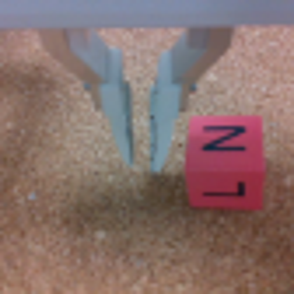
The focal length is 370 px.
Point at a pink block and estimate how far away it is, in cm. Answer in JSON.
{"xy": [225, 166], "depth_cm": 16.5}
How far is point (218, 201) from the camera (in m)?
0.18
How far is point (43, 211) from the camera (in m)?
0.20
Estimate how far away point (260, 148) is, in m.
0.17
